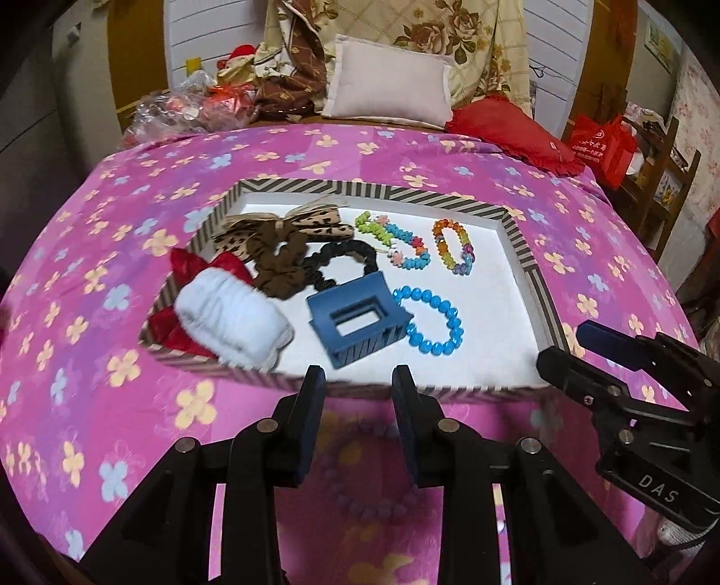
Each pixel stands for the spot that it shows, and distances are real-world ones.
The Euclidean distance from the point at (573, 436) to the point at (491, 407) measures 92 millimetres.
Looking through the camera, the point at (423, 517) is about 133 millimetres away.
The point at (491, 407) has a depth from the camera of 183 millimetres.
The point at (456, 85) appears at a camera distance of 722 millimetres.
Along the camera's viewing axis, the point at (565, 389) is 102 millimetres out.
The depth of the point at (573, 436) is 163 millimetres.
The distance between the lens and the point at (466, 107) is 668 millimetres.
